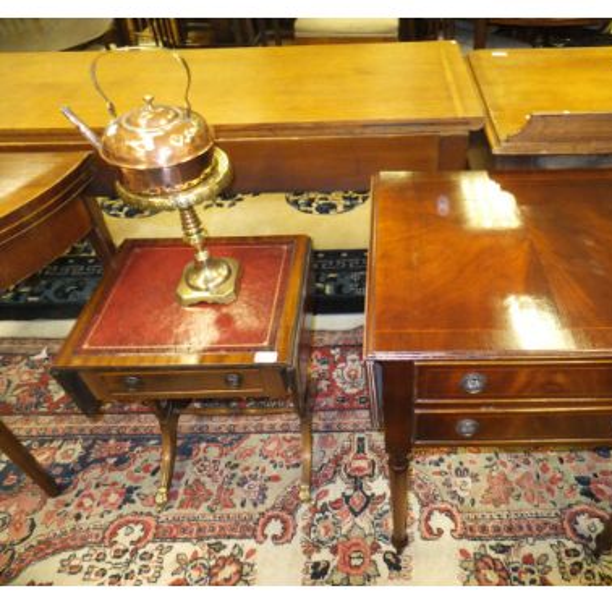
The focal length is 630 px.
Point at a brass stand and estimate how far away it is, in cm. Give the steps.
Location: (203, 266)
Endpoints: (185, 188), (212, 301)
Size in the image = sqrt((212 - 185)^2 + (301 - 188)^2) = 116 px
Actual size ≈ 22.0 cm
Distance from the camera = focal length * actual size / size in the image = 630 * 22.0 / 116 = 119.5 cm
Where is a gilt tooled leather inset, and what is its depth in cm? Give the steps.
Location: (196, 324)
Endpoints: (91, 323), (285, 285)
Size in the image = sqrt((285 - 91)^2 + (323 - 285)^2) = 198 px
Actual size ≈ 36.9 cm
Distance from the camera = focal length * actual size / size in the image = 630 * 36.9 / 198 = 117.4 cm
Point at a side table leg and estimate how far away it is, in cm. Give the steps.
Location: (167, 447)
Endpoints: (162, 509), (169, 402)
Size in the image = sqrt((169 - 162)^2 + (509 - 402)^2) = 107 px
Actual size ≈ 24.6 cm
Distance from the camera = focal length * actual size / size in the image = 630 * 24.6 / 107 = 144.8 cm
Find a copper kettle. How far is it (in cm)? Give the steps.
Location: (153, 140)
Endpoints: (62, 107), (208, 174)
Size in the image = sqrt((208 - 62)^2 + (174 - 107)^2) = 161 px
Actual size ≈ 25.2 cm
Distance from the camera = focal length * actual size / size in the image = 630 * 25.2 / 161 = 98.6 cm
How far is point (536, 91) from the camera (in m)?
1.312
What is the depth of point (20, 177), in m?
1.190
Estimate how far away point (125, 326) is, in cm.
115.5
